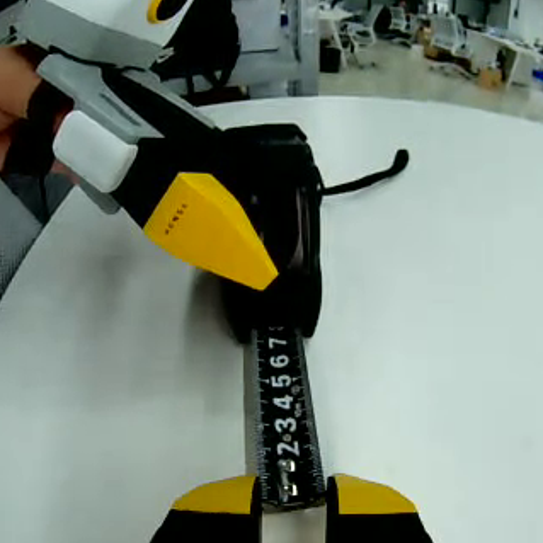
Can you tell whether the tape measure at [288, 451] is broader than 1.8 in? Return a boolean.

False

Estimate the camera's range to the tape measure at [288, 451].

Around 11 cm

